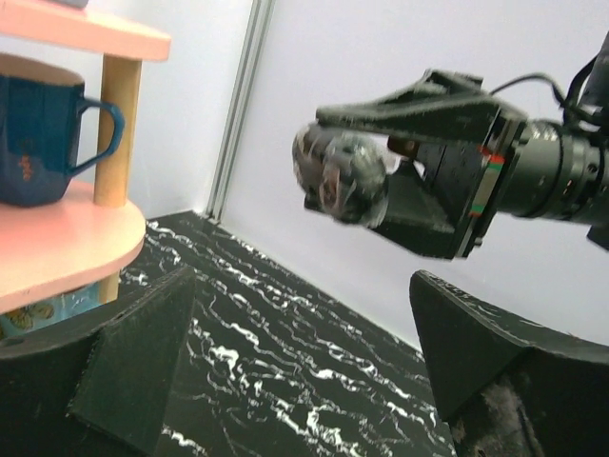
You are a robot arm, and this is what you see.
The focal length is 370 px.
measured depth of pixel (455, 17) - 570 millimetres
pixel (383, 40) depth estimate - 629 millimetres
camera depth of pixel (148, 20) - 568 millimetres
distance from camera to pixel (459, 322) - 104 millimetres
pixel (369, 399) vs pixel (422, 209) closest - Pixel (422, 209)
distance from camera to pixel (58, 181) - 321 millimetres
